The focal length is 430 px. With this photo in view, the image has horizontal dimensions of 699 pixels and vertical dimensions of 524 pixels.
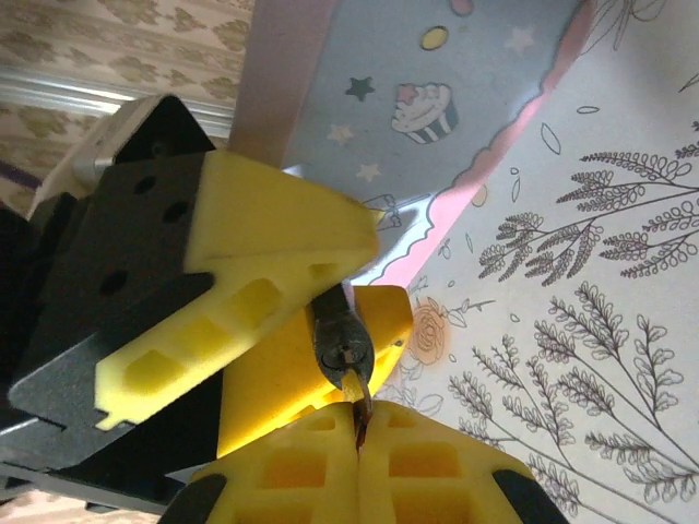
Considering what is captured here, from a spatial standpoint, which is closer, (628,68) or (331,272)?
(331,272)

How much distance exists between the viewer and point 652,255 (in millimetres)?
104

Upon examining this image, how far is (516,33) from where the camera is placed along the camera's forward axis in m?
0.10

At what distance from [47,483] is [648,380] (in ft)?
0.46

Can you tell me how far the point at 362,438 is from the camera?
0.07 metres

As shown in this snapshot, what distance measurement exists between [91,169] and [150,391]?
84 mm

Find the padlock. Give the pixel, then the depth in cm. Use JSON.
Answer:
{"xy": [343, 336], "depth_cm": 8.7}

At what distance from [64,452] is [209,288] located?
4.6 cm

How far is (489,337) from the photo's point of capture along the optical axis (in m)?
0.15

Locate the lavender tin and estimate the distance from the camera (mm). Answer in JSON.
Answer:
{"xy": [459, 87], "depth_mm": 103}

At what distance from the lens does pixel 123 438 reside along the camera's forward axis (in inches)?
4.29

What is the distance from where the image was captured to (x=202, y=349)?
0.271 feet

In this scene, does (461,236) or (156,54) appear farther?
(156,54)

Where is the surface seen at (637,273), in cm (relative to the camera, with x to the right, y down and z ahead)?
(7.2, 0.3, 10.7)

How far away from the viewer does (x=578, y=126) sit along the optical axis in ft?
0.41

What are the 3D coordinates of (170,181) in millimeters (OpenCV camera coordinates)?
(-38, -17, 90)

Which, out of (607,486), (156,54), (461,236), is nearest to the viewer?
(607,486)

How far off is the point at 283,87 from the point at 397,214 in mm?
50

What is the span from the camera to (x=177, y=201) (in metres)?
0.08
